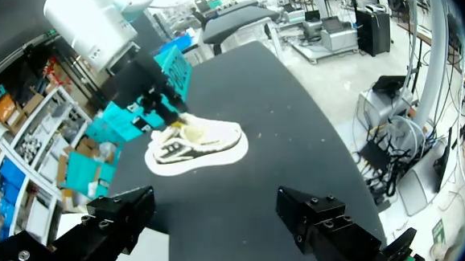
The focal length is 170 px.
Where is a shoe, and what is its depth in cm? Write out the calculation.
Pixel: (207, 138)
Edge pixels: (188, 114), (200, 167)
Span in pixels = √((200 − 188)² + (167 − 114)²) = 54 px
True span ≈ 12.1 cm
Depth = focal length × true span / span in pixels = 170 × 12.1 / 54 = 38.1 cm
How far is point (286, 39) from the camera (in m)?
2.085
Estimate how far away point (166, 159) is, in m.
0.360
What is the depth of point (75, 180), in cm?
111.9
